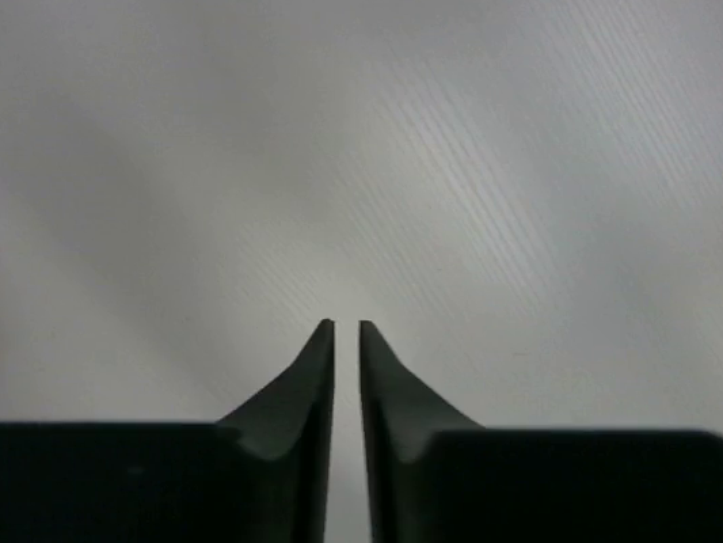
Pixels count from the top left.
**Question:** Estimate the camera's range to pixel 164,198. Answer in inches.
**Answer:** 11.6 in

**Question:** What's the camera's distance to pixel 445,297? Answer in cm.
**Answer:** 31.8 cm

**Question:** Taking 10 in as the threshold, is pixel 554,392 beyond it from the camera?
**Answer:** Yes

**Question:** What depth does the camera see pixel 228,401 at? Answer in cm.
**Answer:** 34.2 cm

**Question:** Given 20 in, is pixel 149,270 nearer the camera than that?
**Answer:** Yes

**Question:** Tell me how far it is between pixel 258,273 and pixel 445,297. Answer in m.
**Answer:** 0.111 m

